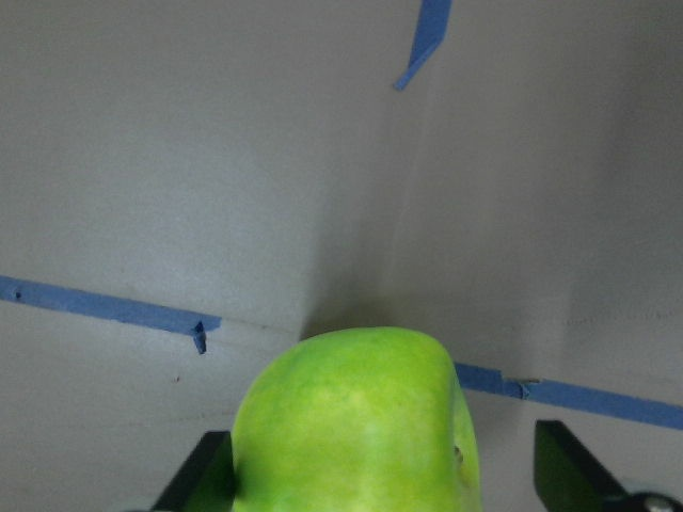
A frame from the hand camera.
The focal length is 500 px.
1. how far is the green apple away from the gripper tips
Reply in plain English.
The distance separating the green apple from the fingertips is 2 cm.
